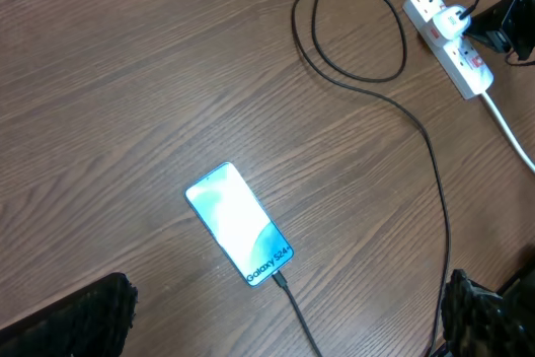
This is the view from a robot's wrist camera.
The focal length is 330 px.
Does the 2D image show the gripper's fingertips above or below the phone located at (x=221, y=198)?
In the 2D image, the gripper's fingertips are below the phone located at (x=221, y=198).
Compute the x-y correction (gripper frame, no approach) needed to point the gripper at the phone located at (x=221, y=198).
The sideways and vertical offset from the gripper's axis to the phone located at (x=221, y=198) is 3.8 inches left and 5.9 inches down.
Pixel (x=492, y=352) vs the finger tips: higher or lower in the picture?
Pixel (x=492, y=352) is lower in the picture.
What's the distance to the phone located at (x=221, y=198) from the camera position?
Roughly 17.4 inches.
